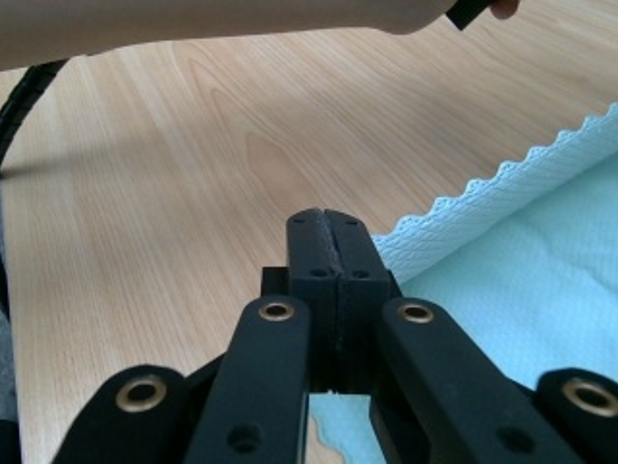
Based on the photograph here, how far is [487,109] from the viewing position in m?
0.269

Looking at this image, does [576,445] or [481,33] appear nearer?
[576,445]

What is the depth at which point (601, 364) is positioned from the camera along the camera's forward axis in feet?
0.517

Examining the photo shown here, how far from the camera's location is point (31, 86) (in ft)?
0.690

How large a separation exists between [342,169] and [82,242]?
0.451 ft

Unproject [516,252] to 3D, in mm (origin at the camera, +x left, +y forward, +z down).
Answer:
(-93, 193, 9)

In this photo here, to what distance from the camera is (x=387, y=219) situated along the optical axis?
0.206 m

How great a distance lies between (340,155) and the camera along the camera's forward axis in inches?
9.36

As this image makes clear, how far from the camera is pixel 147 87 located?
0.286m

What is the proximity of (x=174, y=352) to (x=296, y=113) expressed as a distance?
0.548 ft

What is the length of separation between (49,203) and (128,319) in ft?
0.298

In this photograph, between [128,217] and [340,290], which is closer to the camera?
[340,290]

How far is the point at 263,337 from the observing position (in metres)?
0.066

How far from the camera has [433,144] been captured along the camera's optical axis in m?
0.245

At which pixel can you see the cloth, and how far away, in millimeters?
(574, 261), 190 millimeters

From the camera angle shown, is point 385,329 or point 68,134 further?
point 68,134

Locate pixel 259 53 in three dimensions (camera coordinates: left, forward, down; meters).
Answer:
(0.038, 0.318, -0.136)
